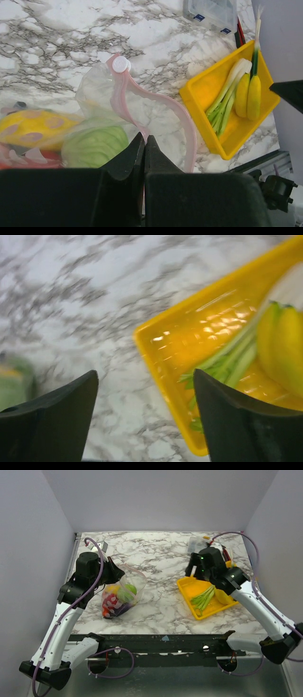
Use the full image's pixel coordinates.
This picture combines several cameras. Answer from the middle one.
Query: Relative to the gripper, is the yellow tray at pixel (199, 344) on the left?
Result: no
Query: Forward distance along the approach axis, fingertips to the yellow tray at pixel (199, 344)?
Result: 16.0 centimetres
